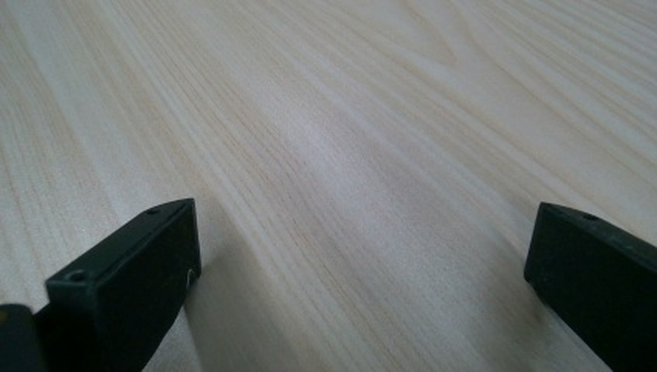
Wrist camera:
Distance of pixel column 560, row 192 from the lens?
(1) 5 cm (2) 21 cm (3) 11 cm
(3)
Compare the depth of pixel column 341, row 206 and pixel column 603, row 58; which is closer to the camera?
(1) pixel column 341, row 206 (2) pixel column 603, row 58
(1)
Which sits further from the lens, pixel column 213, row 316 or pixel column 254, row 152?
(1) pixel column 254, row 152 (2) pixel column 213, row 316
(1)
How far away does pixel column 180, row 244 sit from the point where this was shot?
(1) 7 cm (2) 11 cm
(1)
How far is it from pixel column 560, row 192 over to pixel column 116, row 112?
(1) 8 cm (2) 29 cm (3) 16 cm (4) 53 cm
(3)
How far is pixel column 213, row 316 located from pixel column 341, row 206?
(1) 10 cm (2) 2 cm (3) 5 cm
(3)
What's the depth to pixel column 116, row 112?
(1) 12 cm (2) 20 cm (3) 31 cm
(1)
